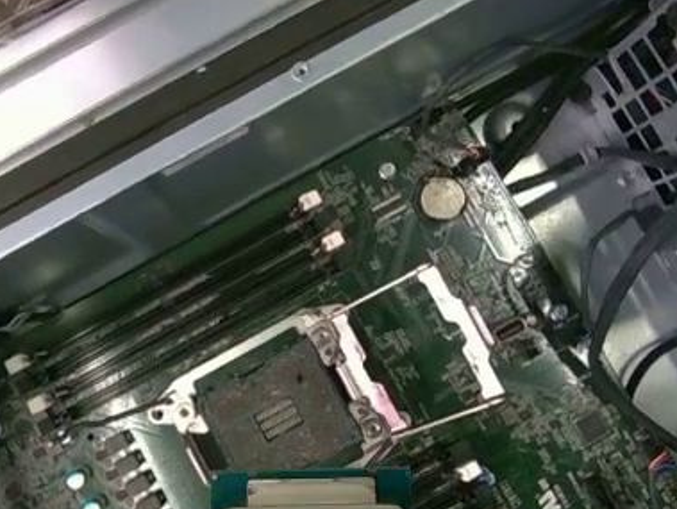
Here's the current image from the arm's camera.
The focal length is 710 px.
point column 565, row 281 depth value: 34.7 cm
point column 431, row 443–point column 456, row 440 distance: 1.4 cm
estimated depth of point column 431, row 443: 31.9 cm
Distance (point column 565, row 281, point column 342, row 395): 12.1 cm
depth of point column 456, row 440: 31.0 cm
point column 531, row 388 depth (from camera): 32.7 cm
